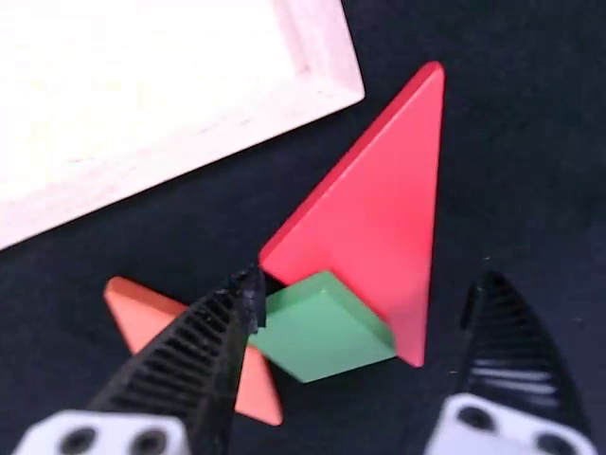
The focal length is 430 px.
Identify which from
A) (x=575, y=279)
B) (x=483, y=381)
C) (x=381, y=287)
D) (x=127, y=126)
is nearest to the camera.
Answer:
(x=483, y=381)

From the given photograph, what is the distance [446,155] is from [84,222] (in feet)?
0.340

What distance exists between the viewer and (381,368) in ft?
0.527

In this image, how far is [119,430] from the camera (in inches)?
2.84

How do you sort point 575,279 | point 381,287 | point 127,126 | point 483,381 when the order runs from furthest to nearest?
point 575,279
point 381,287
point 127,126
point 483,381

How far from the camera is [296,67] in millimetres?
106

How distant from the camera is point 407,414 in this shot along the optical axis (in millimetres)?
175

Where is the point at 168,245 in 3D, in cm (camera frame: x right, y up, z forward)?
(-3.8, -0.7, 12.5)

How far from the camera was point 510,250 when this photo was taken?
145mm

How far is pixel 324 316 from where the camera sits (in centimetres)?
12.3

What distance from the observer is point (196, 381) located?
0.087 m

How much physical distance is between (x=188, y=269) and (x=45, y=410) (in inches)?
2.90

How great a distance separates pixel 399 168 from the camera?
0.388ft

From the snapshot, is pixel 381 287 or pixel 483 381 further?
pixel 381 287

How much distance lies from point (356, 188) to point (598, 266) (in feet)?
0.332

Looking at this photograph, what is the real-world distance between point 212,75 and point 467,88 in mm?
68

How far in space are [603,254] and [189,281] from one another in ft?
0.467

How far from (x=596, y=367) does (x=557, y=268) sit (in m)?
0.062

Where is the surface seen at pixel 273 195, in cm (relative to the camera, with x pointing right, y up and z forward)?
(-0.7, 0.7, 12.3)

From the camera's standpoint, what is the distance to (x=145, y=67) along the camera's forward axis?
0.102 meters

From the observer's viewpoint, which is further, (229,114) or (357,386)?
(357,386)

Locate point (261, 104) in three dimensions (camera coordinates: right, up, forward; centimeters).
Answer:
(-0.9, 2.9, 10.7)

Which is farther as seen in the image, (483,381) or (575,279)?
(575,279)
